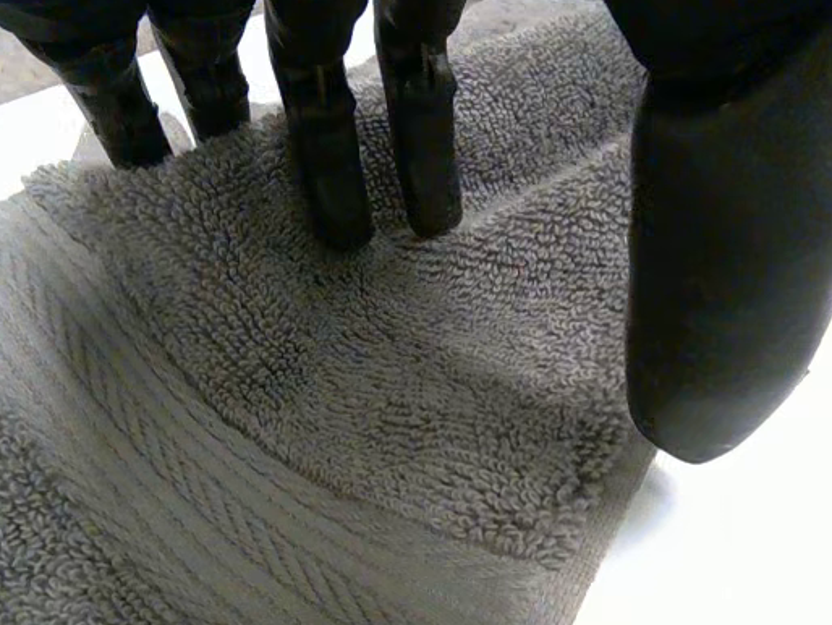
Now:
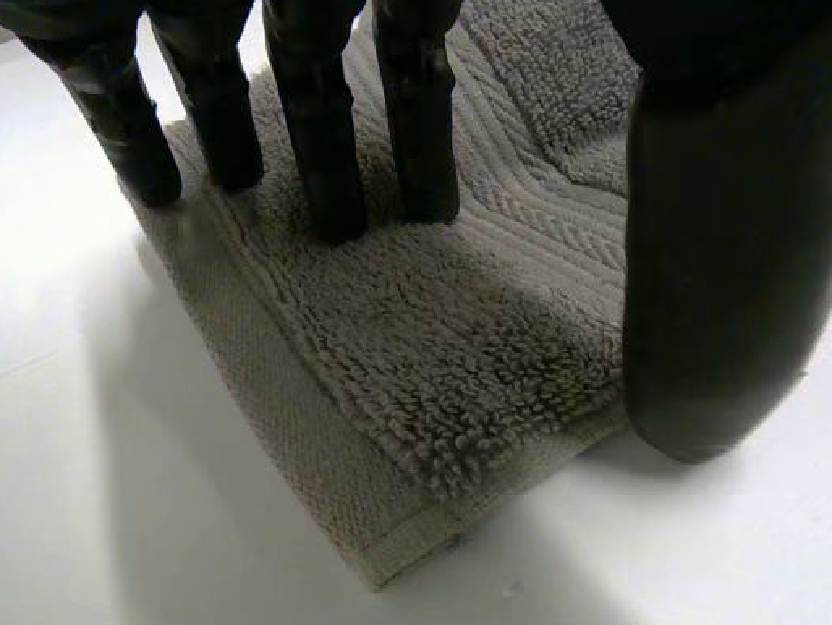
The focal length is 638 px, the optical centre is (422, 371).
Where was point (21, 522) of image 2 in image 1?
out of view
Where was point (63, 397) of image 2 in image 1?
out of view
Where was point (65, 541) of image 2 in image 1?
out of view
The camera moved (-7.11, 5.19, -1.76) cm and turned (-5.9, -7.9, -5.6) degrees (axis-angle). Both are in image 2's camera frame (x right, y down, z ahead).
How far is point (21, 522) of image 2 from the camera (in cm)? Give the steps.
In image 1: out of view, so can't triangulate
Estimated depth ≈ 13.9 cm
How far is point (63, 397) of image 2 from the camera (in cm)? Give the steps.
In image 1: out of view, so can't triangulate
Estimated depth ≈ 16.2 cm
